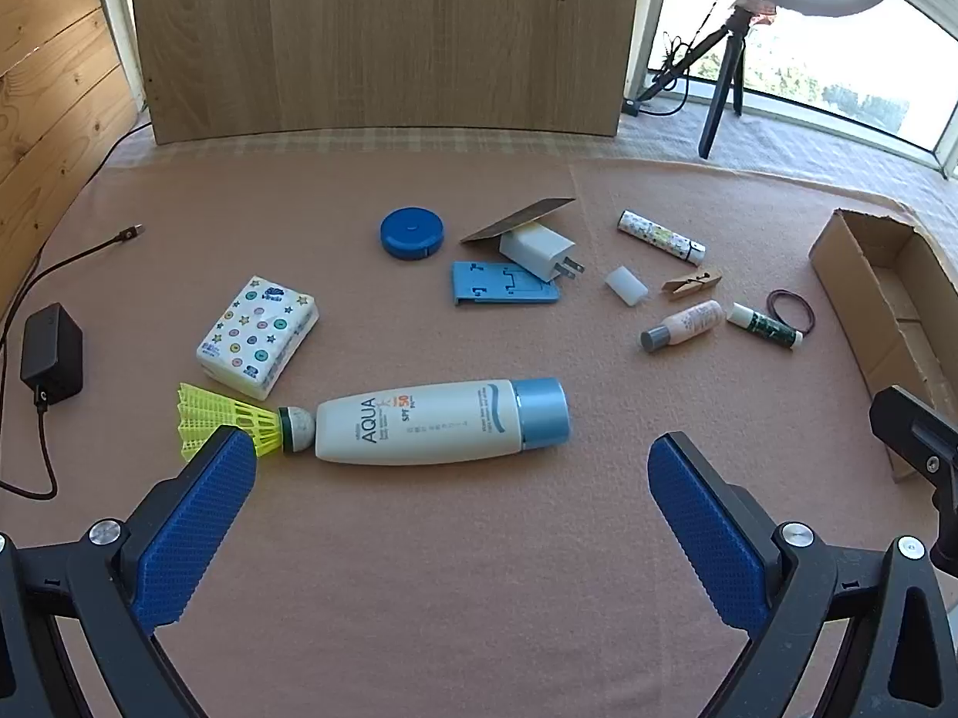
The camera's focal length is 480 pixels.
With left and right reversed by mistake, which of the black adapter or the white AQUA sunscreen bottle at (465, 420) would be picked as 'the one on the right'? the black adapter
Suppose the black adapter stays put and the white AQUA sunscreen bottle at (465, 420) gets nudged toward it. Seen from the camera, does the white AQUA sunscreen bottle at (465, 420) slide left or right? left
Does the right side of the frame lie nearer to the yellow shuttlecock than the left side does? no
